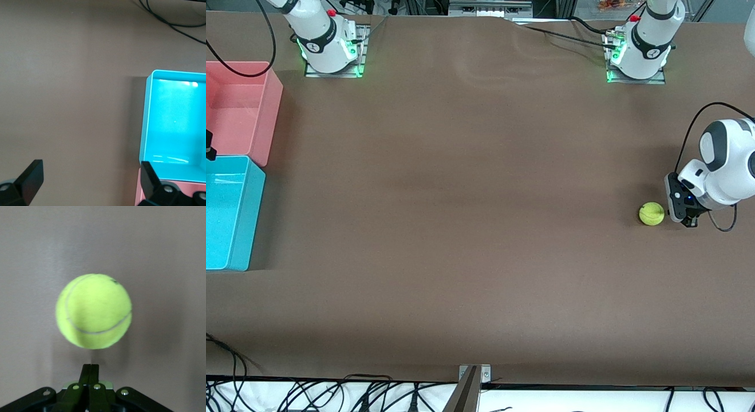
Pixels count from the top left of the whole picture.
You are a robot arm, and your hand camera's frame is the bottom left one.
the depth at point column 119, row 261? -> 6.8 inches
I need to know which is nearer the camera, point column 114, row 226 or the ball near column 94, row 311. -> the ball near column 94, row 311
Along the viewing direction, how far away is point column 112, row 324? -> 5.0 inches
